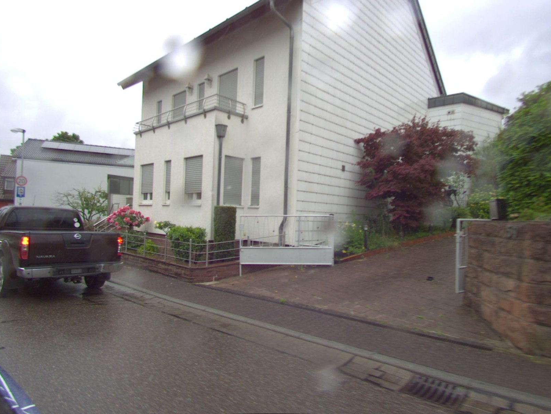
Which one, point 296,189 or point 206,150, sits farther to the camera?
point 206,150

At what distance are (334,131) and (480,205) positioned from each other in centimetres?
705

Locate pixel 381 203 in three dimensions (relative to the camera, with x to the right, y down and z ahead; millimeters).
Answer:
(3883, -146, 12640)

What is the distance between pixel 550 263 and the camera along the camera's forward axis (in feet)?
12.8

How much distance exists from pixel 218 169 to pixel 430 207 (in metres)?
6.66

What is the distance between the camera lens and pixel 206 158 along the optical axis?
10037 millimetres

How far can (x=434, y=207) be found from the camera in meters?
10.9

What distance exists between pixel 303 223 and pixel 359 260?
1.73 m

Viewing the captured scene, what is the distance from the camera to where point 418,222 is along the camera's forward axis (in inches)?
409

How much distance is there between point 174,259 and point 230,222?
1885 millimetres

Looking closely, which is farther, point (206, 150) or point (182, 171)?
point (182, 171)

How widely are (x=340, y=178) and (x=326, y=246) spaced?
2.87m

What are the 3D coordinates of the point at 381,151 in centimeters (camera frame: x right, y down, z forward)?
(311, -157, 1010)

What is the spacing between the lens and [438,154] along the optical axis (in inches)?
434

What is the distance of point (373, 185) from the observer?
34.4 ft

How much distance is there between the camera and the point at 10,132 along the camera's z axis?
20.0m

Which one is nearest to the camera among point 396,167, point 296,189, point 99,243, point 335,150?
point 99,243

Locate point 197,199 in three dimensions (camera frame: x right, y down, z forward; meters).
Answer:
(-2.41, -0.23, 10.55)

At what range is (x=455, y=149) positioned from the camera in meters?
10.5

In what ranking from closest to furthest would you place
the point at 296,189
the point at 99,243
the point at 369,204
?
the point at 99,243 → the point at 296,189 → the point at 369,204

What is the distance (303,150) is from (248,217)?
266 centimetres

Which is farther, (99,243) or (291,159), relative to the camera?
(291,159)

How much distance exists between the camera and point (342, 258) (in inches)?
344
